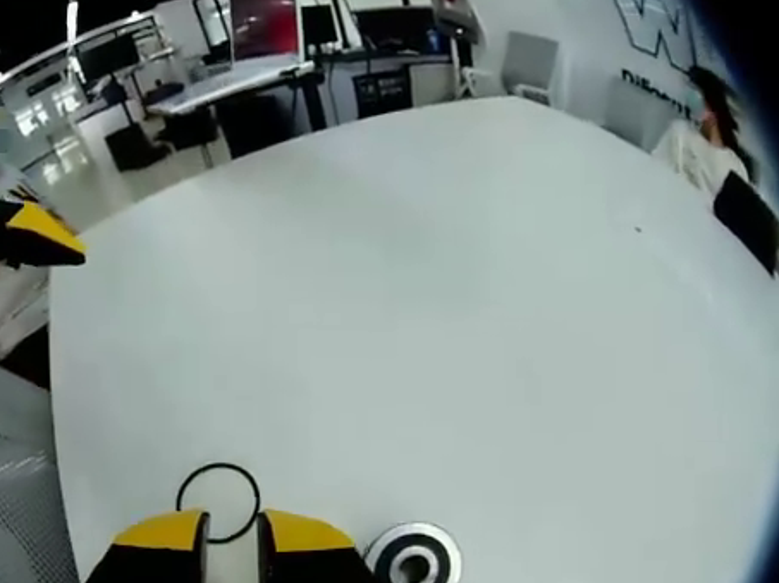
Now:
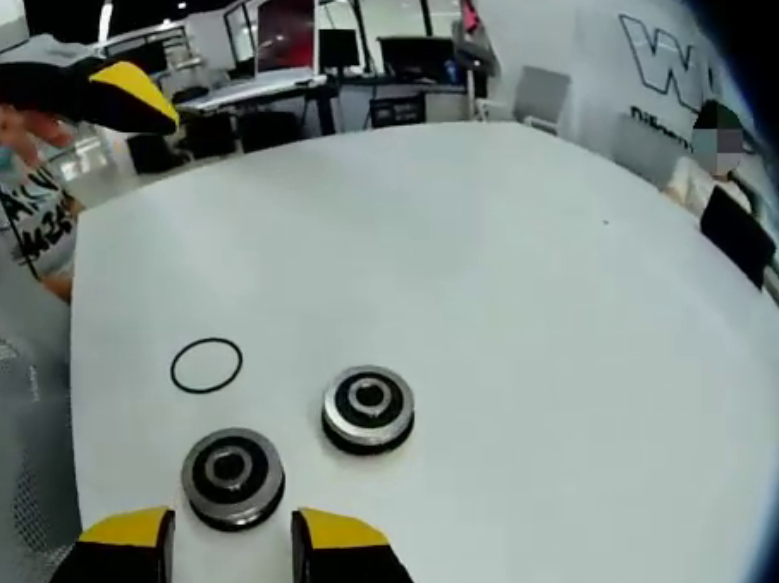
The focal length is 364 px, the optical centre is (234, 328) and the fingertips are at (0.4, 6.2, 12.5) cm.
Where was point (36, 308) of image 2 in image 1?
[13, 402]
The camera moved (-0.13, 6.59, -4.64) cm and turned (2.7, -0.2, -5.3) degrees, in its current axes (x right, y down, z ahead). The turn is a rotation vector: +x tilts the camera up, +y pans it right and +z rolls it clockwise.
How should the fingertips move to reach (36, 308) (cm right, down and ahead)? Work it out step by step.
Match in image 1: (13, 402)
Lens distortion: too large to triangulate
Estimated depth ~ 27.4 cm
Right of the camera ~ -16.6 cm
Down from the camera ~ -1.6 cm
Offset = (right, down, depth) - fingertips = (-16.6, -1.6, 27.4) - (0.4, 6.2, 12.5) = (-17.0, -7.8, 14.9) cm
Between the fingers? no
